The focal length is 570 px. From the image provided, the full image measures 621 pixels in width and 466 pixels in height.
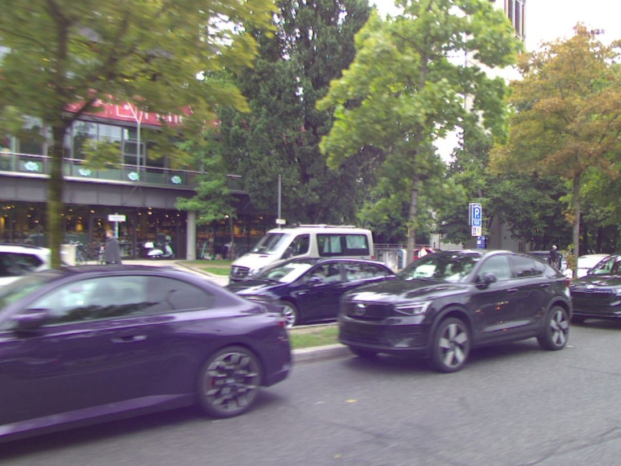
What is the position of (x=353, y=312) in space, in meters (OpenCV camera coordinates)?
(0.59, 1.04, 7.64)

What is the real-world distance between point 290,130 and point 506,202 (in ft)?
97.6

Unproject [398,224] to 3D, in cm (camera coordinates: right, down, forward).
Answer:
(705, -61, 4467)

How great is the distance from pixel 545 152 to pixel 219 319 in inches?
559

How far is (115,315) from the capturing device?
5.67 meters

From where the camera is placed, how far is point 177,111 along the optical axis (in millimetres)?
7868

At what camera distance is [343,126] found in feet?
36.2

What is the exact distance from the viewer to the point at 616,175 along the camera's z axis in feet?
55.6

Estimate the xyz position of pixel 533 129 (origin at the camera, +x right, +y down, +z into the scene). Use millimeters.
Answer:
(6042, -2690, 14987)

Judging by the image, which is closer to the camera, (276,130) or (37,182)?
(276,130)

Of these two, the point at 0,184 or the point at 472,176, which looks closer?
the point at 0,184

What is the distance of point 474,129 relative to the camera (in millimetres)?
10861

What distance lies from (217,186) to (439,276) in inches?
884

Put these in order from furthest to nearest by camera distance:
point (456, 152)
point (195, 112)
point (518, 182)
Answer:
point (456, 152), point (518, 182), point (195, 112)

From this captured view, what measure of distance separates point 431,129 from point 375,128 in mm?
3228

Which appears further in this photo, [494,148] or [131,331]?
[494,148]

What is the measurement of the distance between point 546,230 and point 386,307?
5145cm

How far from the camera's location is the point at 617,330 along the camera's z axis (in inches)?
429

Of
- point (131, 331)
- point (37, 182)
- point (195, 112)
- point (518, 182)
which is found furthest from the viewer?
point (518, 182)

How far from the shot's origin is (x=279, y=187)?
2696 cm

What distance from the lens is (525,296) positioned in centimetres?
830

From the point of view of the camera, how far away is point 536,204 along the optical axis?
1987 inches

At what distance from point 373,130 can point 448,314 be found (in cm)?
405
